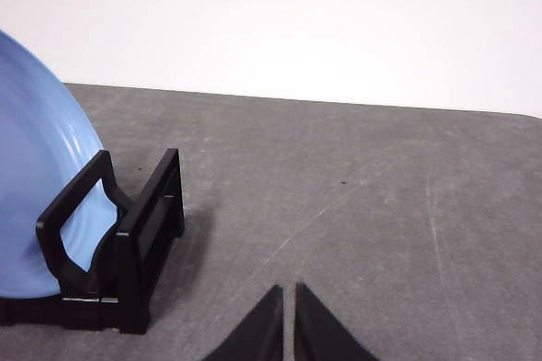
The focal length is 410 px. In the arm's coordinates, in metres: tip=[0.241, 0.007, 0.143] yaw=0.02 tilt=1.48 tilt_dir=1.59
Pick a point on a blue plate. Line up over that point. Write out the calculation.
Blue plate: at (42, 138)
Where the gripper would land: below the picture
Offset right in the picture ~ -0.191 m
Offset up in the picture ~ 0.215 m
Picture right, in the arm's axes = (cos(yaw), sin(yaw)) = (cos(0.02), sin(0.02)) = (1.000, 0.020)
Picture up, in the arm's axes = (-sin(yaw), cos(yaw)) = (-0.020, 1.000)
Move = offset right * picture right + offset up * picture up = -0.191 * (1.000, 0.020) + 0.215 * (-0.020, 1.000) = (-0.195, 0.211) m
Goal = tip + move = (0.241, 0.007) + (-0.195, 0.211) = (0.046, 0.218) m
Length of the move = sqrt((-0.195)**2 + 0.211**2) = 0.287 m
Lined up to begin with (within 0.02 m)? 0.287 >= 0.02, so no
